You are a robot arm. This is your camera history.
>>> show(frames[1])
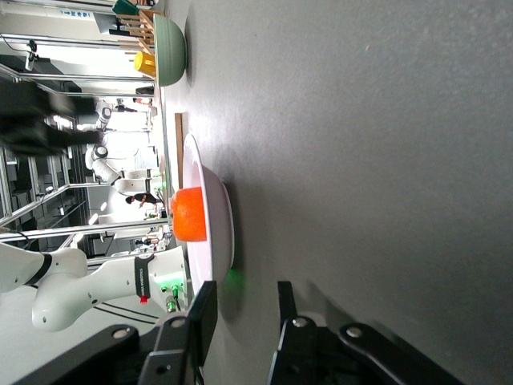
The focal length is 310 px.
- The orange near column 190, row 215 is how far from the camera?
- 13.0 inches.
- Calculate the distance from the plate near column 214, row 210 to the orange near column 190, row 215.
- 2.0 inches.
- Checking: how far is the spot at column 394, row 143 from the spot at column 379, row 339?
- 2.6 inches.
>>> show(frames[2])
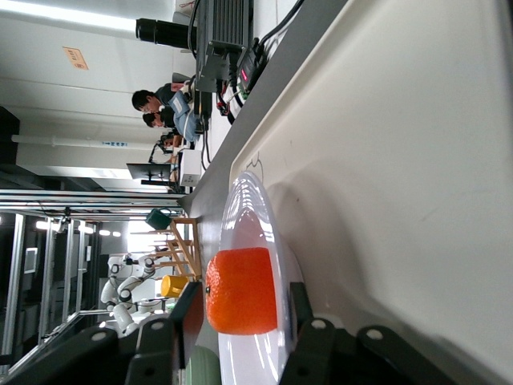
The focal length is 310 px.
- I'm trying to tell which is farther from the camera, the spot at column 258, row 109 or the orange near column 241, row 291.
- The spot at column 258, row 109.
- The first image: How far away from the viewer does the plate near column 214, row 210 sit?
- 11.4 inches.
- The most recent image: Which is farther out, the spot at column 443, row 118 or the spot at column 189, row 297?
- The spot at column 189, row 297.
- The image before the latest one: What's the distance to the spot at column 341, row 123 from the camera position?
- 5.2 inches.
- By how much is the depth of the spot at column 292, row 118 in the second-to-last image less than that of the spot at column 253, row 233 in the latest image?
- 3.9 inches.
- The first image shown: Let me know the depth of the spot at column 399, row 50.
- 3.9 inches.
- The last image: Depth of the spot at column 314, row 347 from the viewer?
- 4.0 inches.
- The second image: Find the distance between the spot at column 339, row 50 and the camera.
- 6.9 inches.
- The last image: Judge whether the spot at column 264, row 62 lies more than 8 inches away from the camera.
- Yes.
